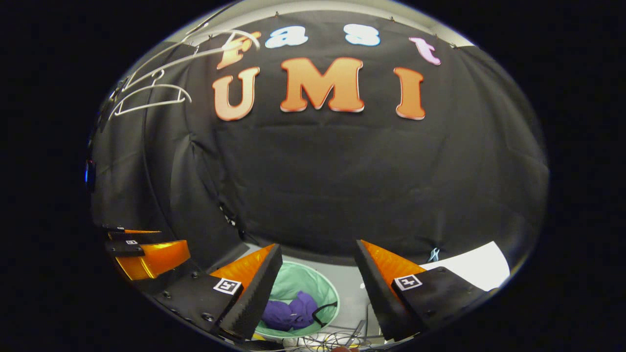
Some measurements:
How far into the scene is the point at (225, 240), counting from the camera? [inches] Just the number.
40.4
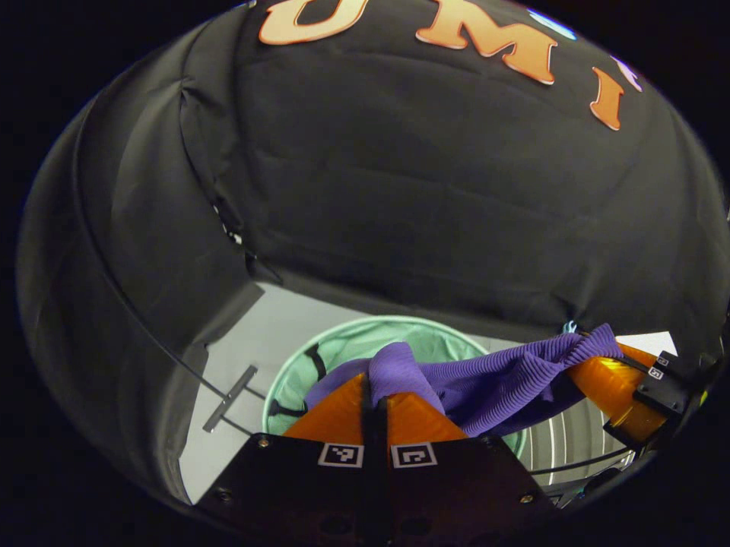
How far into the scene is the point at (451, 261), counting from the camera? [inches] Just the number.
28.9
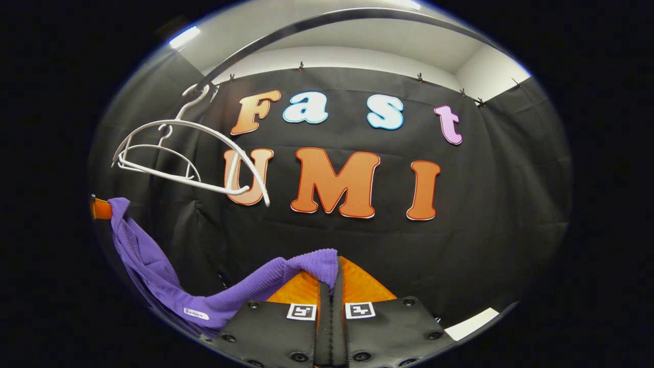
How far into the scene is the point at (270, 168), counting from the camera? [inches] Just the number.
28.5
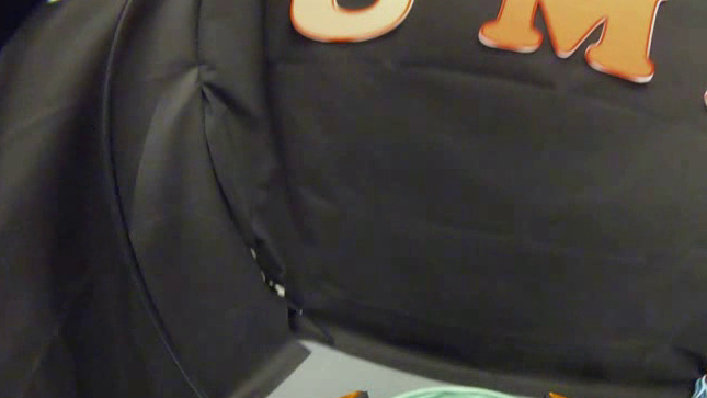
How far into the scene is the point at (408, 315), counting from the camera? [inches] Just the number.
37.4
